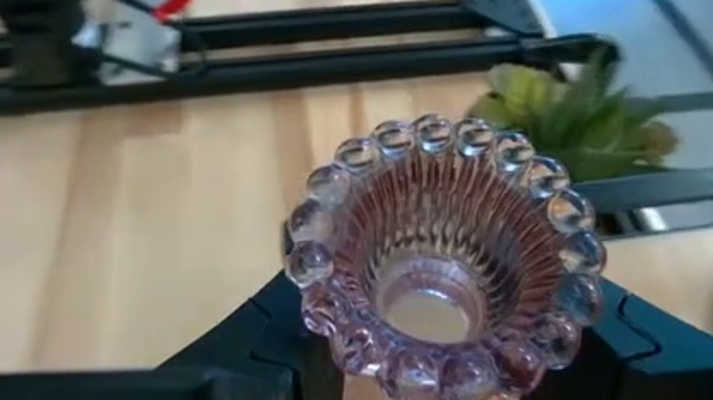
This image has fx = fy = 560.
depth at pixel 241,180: 38.9 centimeters
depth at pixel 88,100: 41.9 centimeters
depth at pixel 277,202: 37.9 centimeters
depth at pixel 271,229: 36.7 centimeters
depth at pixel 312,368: 6.8 centimeters
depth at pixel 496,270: 7.0 centimeters
